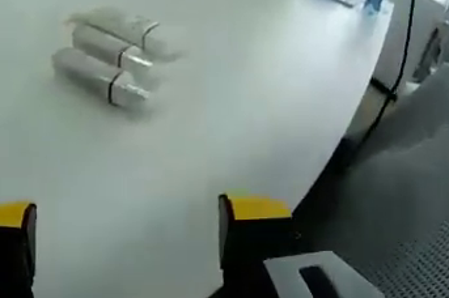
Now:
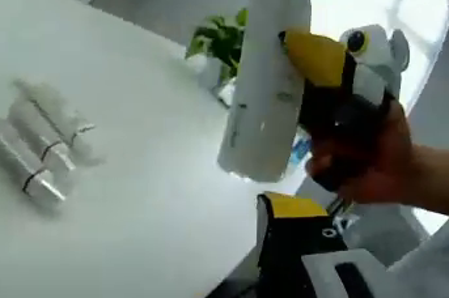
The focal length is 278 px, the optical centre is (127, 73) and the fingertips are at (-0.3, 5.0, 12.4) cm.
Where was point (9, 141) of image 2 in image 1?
[78, 62]
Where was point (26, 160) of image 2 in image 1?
[101, 71]
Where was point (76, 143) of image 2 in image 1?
[147, 43]
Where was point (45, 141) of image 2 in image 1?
[115, 51]
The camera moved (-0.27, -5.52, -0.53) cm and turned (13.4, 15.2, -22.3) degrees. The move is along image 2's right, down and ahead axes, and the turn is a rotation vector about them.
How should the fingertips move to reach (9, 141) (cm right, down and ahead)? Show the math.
Match in image 1: (78, 62)
Lens distortion: too large to triangulate
Depth by eye ~ 27.4 cm
Right of the camera ~ -12.7 cm
Down from the camera ~ 7.4 cm
Offset = (right, down, depth) - fingertips = (-12.7, 7.4, 27.4) - (-0.3, 5.0, 12.4) = (-12.4, 2.4, 15.0) cm
Is that point where the fingertips would close? no
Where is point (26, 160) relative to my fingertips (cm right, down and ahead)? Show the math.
Match in image 1: (101, 71)
Lens distortion: too large to triangulate
Depth by eye ~ 26.5 cm
Right of the camera ~ -10.5 cm
Down from the camera ~ 9.0 cm
Offset = (right, down, depth) - fingertips = (-10.5, 9.0, 26.5) - (-0.3, 5.0, 12.4) = (-10.2, 4.0, 14.1) cm
Is that point where the fingertips would close? no
